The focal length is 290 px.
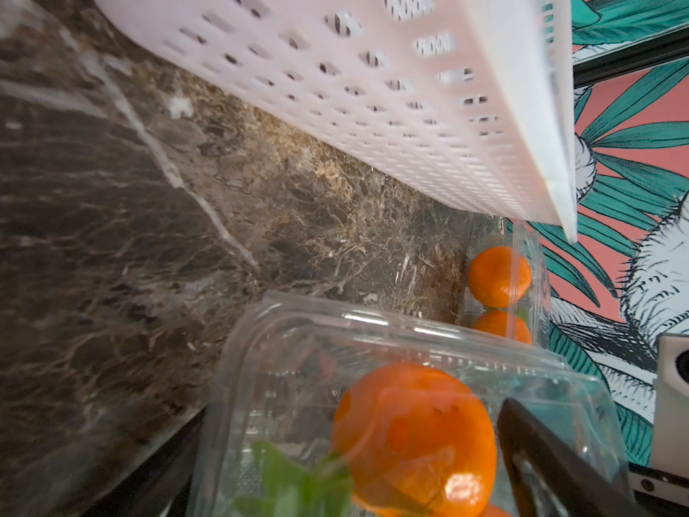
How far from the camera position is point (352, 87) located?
8.4 cm

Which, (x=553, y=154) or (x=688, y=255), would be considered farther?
(x=688, y=255)

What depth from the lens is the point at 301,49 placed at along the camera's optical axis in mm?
72

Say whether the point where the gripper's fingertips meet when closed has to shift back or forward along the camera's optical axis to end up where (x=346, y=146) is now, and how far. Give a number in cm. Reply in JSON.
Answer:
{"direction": "forward", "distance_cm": 4.8}

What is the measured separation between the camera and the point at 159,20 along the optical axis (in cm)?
7.4

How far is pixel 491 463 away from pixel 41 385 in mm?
130

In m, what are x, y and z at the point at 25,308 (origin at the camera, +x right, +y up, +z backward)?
(-0.079, -0.012, -0.076)

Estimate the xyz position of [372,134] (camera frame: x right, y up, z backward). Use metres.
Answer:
(0.012, 0.048, -0.117)

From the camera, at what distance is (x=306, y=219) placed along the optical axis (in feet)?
0.48

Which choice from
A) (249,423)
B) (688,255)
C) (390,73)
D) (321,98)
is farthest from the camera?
(688,255)

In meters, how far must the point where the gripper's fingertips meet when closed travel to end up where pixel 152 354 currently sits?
0.07

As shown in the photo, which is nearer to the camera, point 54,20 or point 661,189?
point 54,20

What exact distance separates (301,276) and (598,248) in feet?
1.90

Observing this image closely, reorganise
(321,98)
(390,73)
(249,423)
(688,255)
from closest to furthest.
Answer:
(390,73)
(321,98)
(249,423)
(688,255)

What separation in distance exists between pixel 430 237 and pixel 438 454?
0.630ft

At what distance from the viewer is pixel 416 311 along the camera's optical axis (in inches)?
9.34

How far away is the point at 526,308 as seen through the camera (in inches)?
11.89

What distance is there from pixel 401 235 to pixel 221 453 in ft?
0.54

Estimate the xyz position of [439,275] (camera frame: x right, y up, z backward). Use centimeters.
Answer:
(9.2, -1.5, -27.5)

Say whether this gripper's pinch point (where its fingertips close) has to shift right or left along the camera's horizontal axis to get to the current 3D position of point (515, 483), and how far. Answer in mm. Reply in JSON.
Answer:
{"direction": "right", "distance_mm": 46}

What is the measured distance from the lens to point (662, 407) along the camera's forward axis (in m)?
0.17

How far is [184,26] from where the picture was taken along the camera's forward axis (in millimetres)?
73

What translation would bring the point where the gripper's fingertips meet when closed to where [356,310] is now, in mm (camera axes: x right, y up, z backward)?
(3, 19, -80)

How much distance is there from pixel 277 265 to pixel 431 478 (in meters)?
0.09

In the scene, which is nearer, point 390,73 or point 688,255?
point 390,73

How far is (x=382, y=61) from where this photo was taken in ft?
0.23

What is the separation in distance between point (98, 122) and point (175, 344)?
68 millimetres
